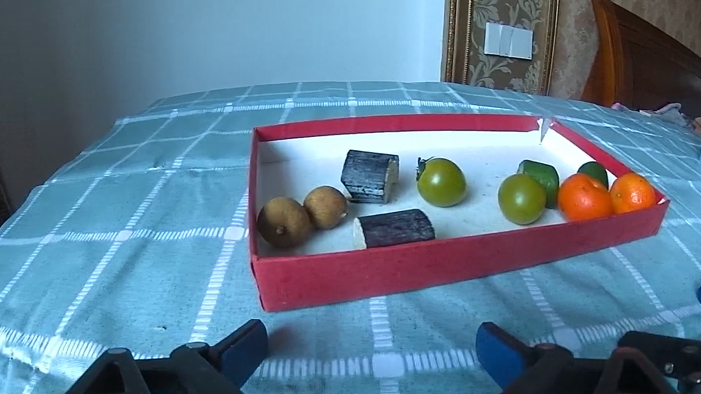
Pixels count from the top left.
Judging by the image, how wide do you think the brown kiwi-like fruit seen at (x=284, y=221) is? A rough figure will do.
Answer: It measures about 3 cm.
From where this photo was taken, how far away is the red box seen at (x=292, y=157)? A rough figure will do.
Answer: The camera is 30 cm from the red box seen at (x=292, y=157).
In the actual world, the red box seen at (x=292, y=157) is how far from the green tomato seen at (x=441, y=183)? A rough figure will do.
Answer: approx 14 cm
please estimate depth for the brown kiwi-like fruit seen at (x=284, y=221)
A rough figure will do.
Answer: Roughly 19 cm.
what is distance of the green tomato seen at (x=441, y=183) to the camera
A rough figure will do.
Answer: The camera is 23 cm from the green tomato seen at (x=441, y=183).
